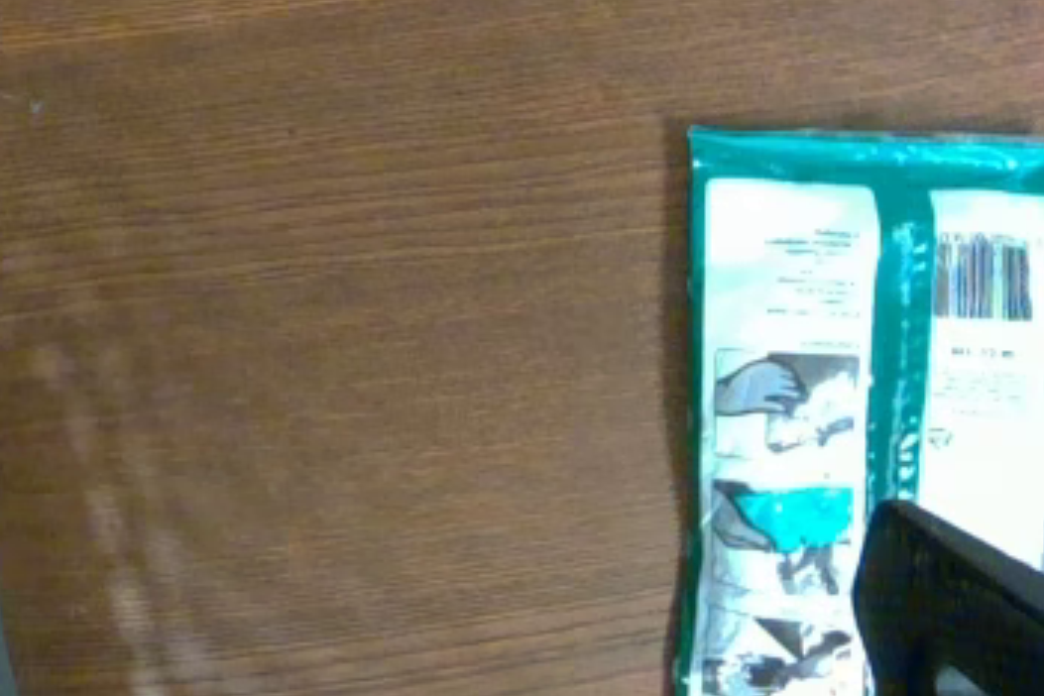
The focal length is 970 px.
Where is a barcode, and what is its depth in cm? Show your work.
Location: (983, 284)
Opposite edges: (935, 278), (1030, 278)
Span in the image = 1030 - 935 = 95 px
Physical span ≈ 3.4 cm
Distance = focal length * physical span / span in the image = 970 * 3.4 / 95 = 34.7 cm
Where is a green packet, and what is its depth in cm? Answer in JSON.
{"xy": [881, 239], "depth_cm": 34.5}
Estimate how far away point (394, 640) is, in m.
0.371
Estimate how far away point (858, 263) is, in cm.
34.5
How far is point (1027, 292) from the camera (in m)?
0.343
